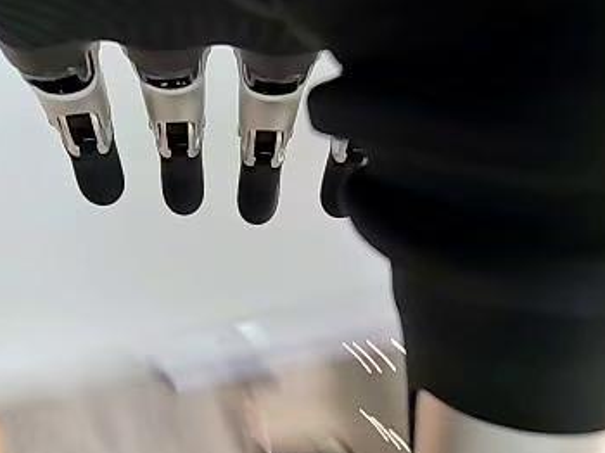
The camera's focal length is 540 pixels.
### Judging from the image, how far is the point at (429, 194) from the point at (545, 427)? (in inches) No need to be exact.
It's about 2 in.

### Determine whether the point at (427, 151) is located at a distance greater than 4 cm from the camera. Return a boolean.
true

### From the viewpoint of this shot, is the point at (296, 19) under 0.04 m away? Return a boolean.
false

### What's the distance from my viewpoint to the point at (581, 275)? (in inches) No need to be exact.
Its depth is about 3 in.

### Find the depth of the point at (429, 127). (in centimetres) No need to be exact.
Roughly 7 cm.

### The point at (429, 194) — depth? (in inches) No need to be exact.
It's 3 in away.

